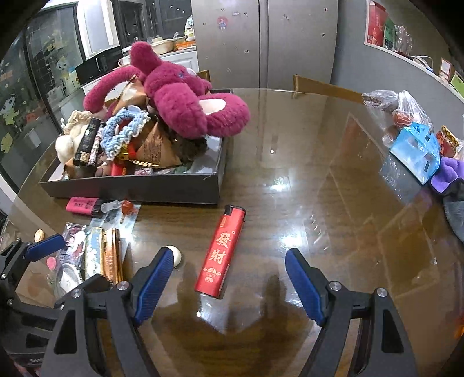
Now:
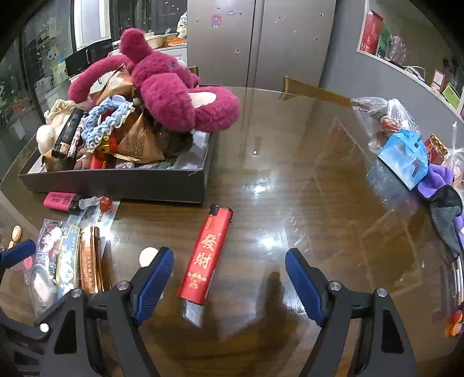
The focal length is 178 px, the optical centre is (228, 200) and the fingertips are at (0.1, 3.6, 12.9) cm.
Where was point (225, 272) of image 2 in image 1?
[240, 267]
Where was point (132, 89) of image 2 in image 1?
[146, 99]
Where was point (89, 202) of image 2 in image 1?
[111, 206]
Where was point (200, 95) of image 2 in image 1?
[210, 102]
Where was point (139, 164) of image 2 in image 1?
[157, 169]
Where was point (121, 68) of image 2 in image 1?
[134, 79]
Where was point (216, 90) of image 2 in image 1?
[226, 97]
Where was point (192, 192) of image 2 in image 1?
[207, 194]
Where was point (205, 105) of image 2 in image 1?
[215, 112]
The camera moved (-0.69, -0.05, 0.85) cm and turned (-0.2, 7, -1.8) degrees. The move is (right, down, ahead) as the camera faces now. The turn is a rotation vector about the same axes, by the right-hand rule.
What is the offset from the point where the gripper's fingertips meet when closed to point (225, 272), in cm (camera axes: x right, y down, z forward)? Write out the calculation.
Match in image 1: (240, 267)
Lens distortion: too large to triangulate
Estimated depth ≈ 12.7 cm
Right of the camera ≈ -0.3 cm
Down from the camera ≈ 5.5 cm
From the fingertips = (right, down, depth) - fingertips = (-0.3, 5.5, 12.7) - (0.1, 3.6, 12.9) = (-0.4, 1.9, -0.2) cm
Is that point where the fingertips would close? maybe
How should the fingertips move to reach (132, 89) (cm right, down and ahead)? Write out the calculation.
Match in image 1: (146, 99)
Lens distortion: too large to triangulate
Estimated depth ≈ 14.0 cm
Right of the camera ≈ -10.1 cm
Down from the camera ≈ -11.6 cm
From the fingertips = (right, down, depth) - fingertips = (-10.1, -11.6, 14.0) - (0.1, 3.6, 12.9) = (-10.2, -15.2, 1.1) cm
Is that point where the fingertips would close? no
